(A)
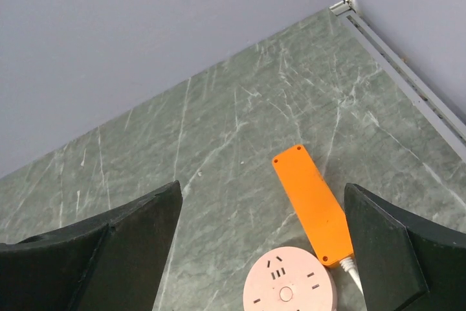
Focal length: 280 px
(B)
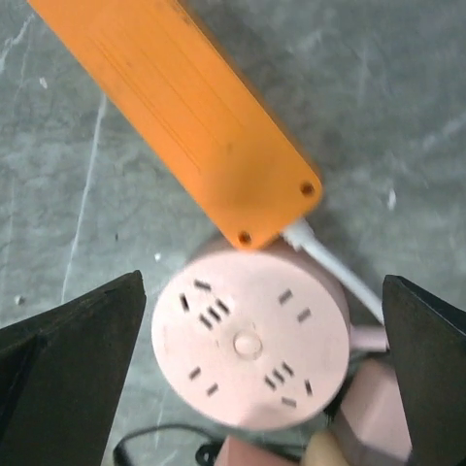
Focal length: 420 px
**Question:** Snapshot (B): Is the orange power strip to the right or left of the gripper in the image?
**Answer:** Left.

